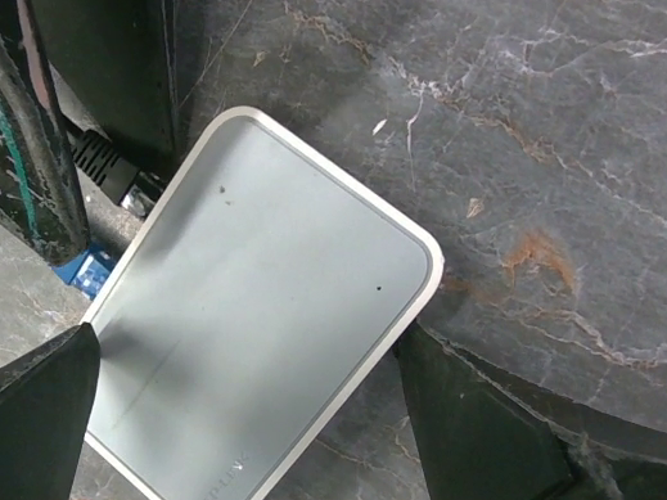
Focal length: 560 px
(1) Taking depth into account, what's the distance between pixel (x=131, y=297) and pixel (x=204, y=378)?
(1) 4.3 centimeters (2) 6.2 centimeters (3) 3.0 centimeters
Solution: (3) 3.0 centimeters
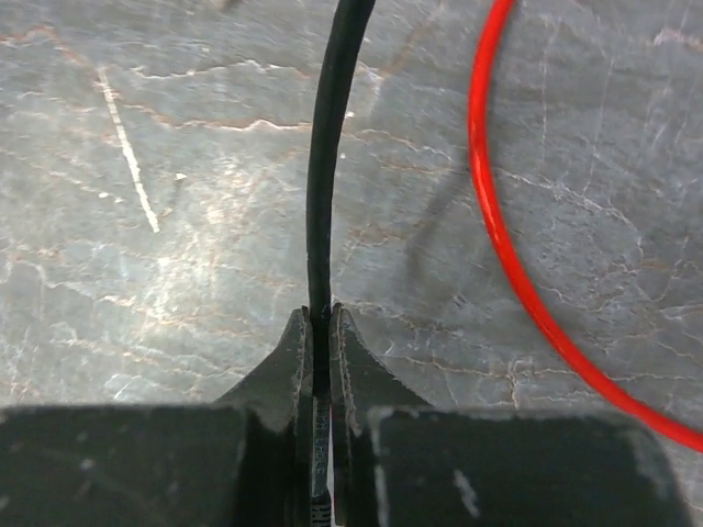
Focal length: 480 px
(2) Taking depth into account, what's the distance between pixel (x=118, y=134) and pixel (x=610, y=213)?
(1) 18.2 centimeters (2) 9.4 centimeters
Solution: (1) 18.2 centimeters
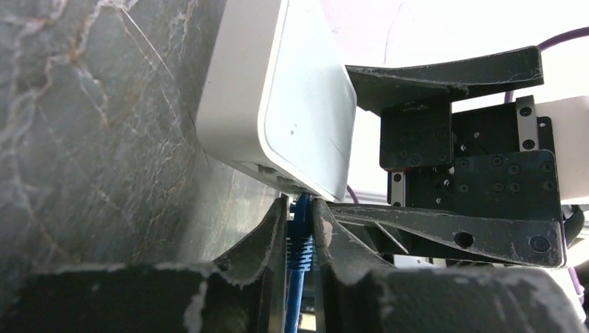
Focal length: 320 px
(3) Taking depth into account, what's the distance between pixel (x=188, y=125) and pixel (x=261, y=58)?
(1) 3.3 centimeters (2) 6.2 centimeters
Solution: (1) 3.3 centimeters
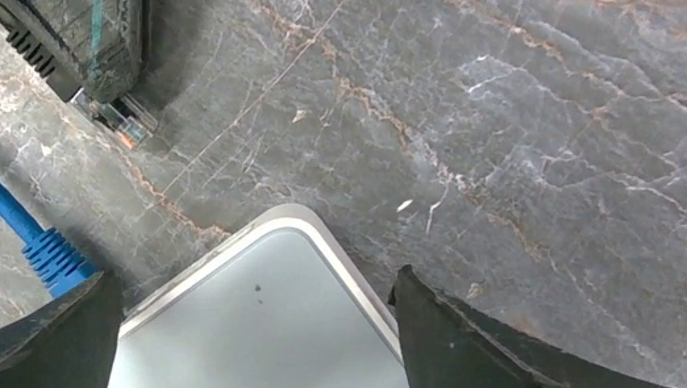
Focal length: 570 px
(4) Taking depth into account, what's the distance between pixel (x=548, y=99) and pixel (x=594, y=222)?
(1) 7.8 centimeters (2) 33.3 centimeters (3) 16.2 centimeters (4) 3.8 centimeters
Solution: (4) 3.8 centimeters
